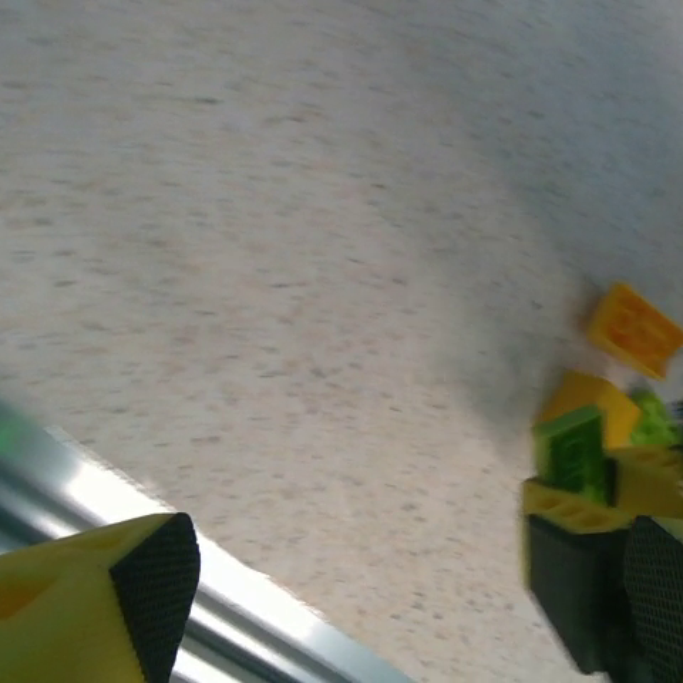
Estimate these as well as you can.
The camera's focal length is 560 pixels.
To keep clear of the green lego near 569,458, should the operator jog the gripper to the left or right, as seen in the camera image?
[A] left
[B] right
A
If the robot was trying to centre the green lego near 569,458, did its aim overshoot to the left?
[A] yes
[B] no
A
